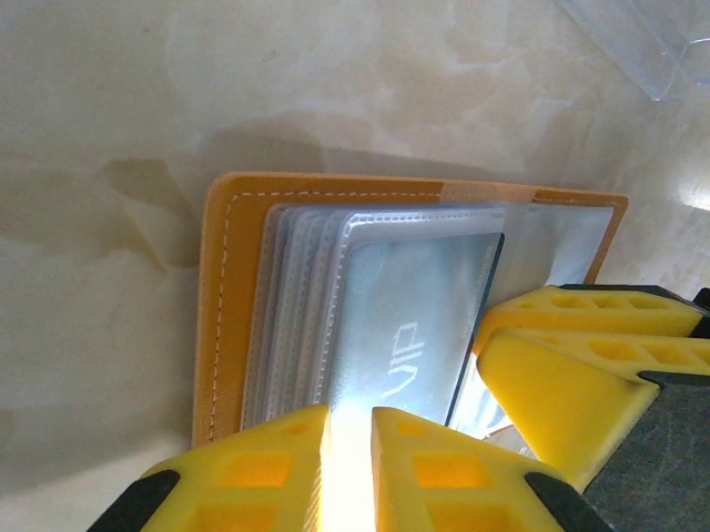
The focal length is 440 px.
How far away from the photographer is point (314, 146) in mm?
87

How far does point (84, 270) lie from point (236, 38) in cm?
4.6

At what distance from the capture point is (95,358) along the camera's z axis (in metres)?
0.077

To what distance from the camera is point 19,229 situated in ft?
0.208

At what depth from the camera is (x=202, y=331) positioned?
83 millimetres

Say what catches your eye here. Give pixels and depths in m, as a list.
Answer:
- card holder [216, 333]: 0.085 m

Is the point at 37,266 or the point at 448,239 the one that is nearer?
the point at 37,266

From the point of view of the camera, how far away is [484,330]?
0.429ft

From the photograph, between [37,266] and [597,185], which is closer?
[37,266]

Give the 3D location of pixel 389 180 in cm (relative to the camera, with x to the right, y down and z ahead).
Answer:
(0.9, -2.0, 9.8)

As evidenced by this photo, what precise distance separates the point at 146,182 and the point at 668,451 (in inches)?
4.77

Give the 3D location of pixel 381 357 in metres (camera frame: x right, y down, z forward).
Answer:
(0.008, 0.020, 0.102)

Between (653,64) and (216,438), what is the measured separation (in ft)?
0.615

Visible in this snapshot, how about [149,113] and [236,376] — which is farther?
[236,376]

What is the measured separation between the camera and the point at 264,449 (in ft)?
0.232

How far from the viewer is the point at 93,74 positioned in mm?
62

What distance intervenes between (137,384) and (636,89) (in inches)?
7.18

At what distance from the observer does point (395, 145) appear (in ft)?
0.326
